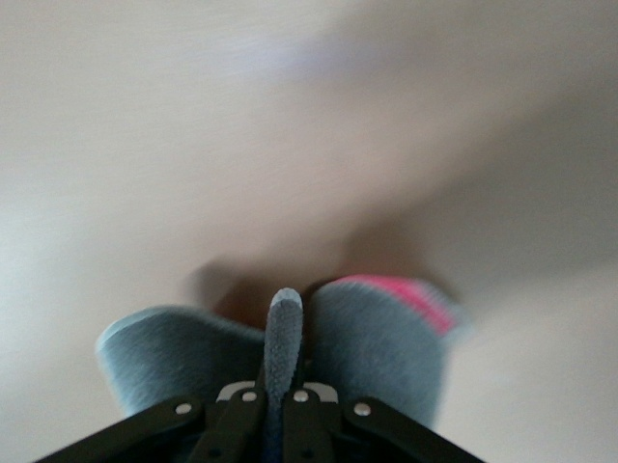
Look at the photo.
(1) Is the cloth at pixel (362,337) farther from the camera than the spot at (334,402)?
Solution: Yes.
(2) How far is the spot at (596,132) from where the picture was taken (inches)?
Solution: 5.8
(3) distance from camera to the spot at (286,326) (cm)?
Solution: 13.4
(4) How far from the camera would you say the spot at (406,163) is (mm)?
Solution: 164
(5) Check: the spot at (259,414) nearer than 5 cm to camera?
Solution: No.
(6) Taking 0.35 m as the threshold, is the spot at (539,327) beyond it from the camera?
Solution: No.
